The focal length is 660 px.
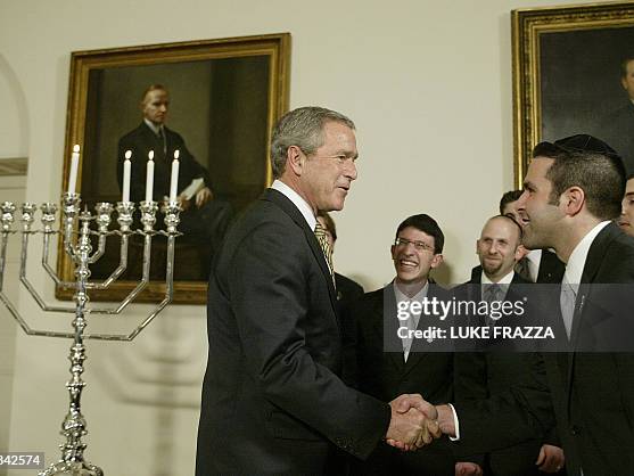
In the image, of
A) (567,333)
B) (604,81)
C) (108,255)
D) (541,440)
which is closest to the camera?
(567,333)

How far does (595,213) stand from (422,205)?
1.97 metres

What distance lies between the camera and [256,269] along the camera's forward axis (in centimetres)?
178

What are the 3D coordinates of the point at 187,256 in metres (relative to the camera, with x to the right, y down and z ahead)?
(-0.79, 0.11, 4.00)

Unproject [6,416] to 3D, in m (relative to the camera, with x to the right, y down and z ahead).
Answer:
(-2.21, 1.27, 4.69)

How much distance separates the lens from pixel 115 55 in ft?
14.1

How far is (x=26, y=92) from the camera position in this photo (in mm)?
4457

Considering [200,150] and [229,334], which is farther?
[200,150]

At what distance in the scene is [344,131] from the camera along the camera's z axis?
2.15 meters

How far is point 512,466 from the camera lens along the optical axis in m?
2.69

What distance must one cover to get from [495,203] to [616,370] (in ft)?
7.00

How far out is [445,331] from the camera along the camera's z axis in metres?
2.66

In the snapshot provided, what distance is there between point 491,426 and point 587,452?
2.53 feet

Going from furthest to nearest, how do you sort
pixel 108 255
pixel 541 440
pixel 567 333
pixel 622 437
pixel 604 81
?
pixel 108 255
pixel 604 81
pixel 541 440
pixel 567 333
pixel 622 437

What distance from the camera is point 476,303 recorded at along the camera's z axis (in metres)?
2.76

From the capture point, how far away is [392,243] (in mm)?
3757

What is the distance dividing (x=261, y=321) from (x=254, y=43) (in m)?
2.71

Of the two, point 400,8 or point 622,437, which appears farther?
point 400,8

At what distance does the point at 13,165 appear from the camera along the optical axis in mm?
4669

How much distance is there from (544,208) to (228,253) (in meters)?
0.91

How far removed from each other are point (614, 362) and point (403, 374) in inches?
45.8

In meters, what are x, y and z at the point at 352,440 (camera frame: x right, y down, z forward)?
(0.10, 0.55, 1.79)
